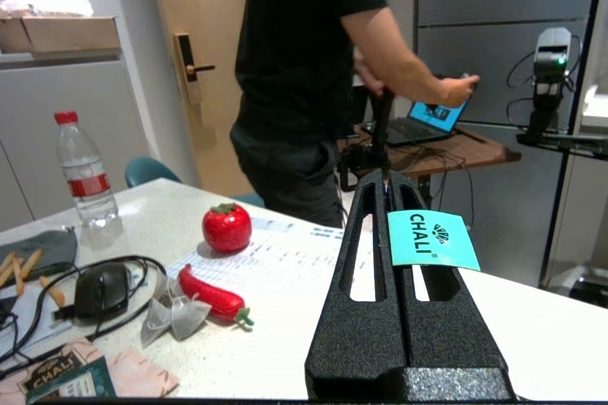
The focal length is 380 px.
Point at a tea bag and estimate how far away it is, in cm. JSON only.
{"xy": [177, 312], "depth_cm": 44.7}
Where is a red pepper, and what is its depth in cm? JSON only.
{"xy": [229, 309], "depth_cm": 44.7}
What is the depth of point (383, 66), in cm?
83.7
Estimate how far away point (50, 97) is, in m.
1.551
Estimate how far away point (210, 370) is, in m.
0.392
